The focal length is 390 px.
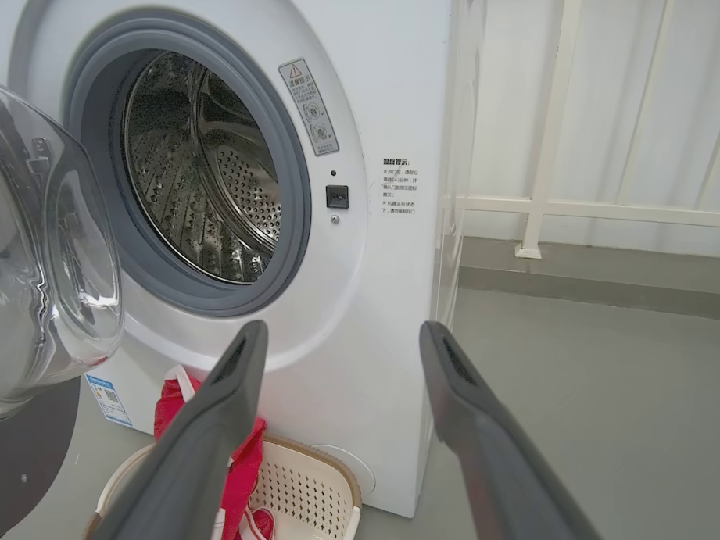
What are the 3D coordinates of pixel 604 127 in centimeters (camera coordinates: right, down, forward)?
(73.3, -42.7, 122.9)

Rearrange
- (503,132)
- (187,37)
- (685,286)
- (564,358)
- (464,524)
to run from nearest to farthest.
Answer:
(187,37) < (464,524) < (564,358) < (685,286) < (503,132)

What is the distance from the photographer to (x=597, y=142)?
4.090 ft

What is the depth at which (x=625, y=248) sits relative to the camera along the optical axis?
1.340 m

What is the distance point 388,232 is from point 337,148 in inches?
3.64

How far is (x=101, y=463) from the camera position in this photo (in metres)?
0.639

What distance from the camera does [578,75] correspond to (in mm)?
1201

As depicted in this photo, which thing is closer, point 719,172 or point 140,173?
point 140,173

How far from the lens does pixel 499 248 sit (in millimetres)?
1348

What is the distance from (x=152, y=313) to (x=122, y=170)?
0.213 m

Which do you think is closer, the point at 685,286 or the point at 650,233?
the point at 685,286

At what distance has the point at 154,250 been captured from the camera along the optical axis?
571mm

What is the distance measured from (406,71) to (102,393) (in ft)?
2.397

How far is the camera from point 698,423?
0.731 m

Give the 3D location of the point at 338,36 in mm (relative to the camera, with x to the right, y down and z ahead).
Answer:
(-18, -184, 316)

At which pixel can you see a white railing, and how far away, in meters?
(552, 144), 1.139 meters

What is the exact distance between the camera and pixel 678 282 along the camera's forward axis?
110.6cm

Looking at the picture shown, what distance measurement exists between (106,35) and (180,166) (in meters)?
0.418
